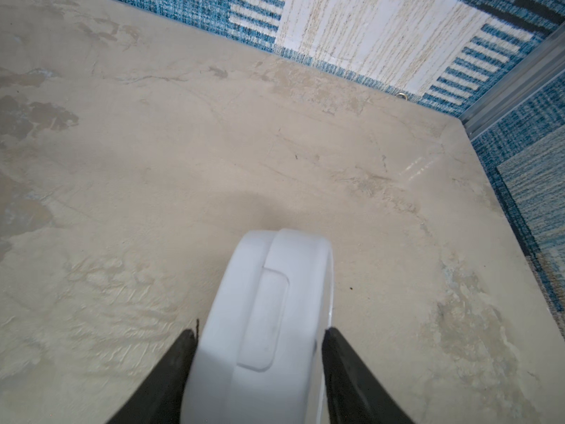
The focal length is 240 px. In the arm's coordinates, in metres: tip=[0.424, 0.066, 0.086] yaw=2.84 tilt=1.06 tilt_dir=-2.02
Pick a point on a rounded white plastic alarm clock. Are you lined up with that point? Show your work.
Rounded white plastic alarm clock: pixel (267, 294)
Going straight down, the gripper lands at: (262, 345)
Offset right in the image ≈ -0.002 m
Offset up in the image ≈ 0.014 m
Image right, in the arm's axes = (cos(yaw), sin(yaw)) = (cos(2.84), sin(2.84)) = (-0.955, 0.297)
Image up, in the arm's axes = (-sin(yaw), cos(yaw)) = (-0.297, -0.955)
Move = offset right * image right + offset up * image up = -0.002 * (-0.955, 0.297) + 0.014 * (-0.297, -0.955) = (-0.002, -0.014) m
Target = tip + move = (0.424, 0.066) + (-0.002, -0.014) = (0.422, 0.052) m
Length of the move = sqrt((-0.002)^2 + (-0.014)^2) = 0.014 m
Lined up (within 0.02 m)? 0.014 < 0.02, so yes
